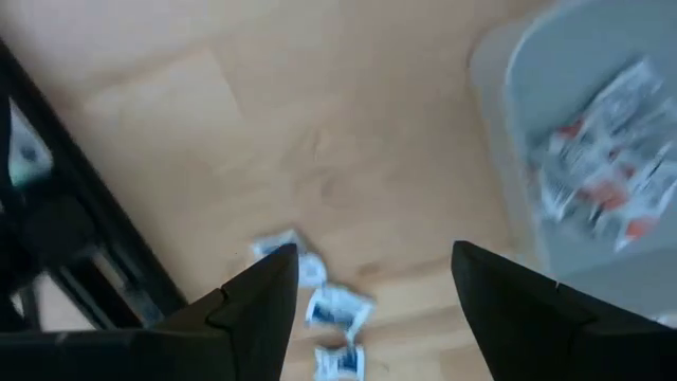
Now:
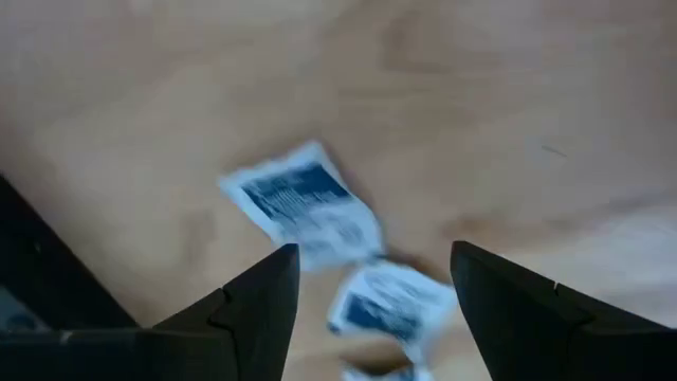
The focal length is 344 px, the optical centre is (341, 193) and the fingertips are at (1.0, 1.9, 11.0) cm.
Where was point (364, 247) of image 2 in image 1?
[319, 278]
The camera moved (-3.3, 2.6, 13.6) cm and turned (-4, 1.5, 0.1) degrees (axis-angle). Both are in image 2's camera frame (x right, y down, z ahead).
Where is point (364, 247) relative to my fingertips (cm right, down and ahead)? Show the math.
Same point in image 1: (319, 278)
Lens distortion: small
With the camera's turn undone = (319, 278) rotated by (4, -1.5, -0.1) degrees = (310, 253)
Parallax in x = 310 - 364 = -54 px
Pixels from centre = 310 - 341 = -31 px
Depth = (focal length × move right - pixels from centre × move ahead) / parallax = (344 × (-3.3) - (-31) × 13.6) / (-54) = (-1135.2 - (-421.6)) / (-54) = -713.6 / (-54) = 13.2 cm
Right of the camera = (x - centre x) × depth / focal length = (364 - 341) × 13.2 / 344 = 0.9 cm
Down from the camera = (y - centre y) × depth / focal length = (247 - 193) × 13.2 / 344 = 2.1 cm
Offset = (right, down, depth) - fingertips = (0.9, 2.1, 13.2) - (1.0, 1.9, 11.0) = (-0.1, 0.2, 2.2) cm
Is that point where the fingertips would close? no
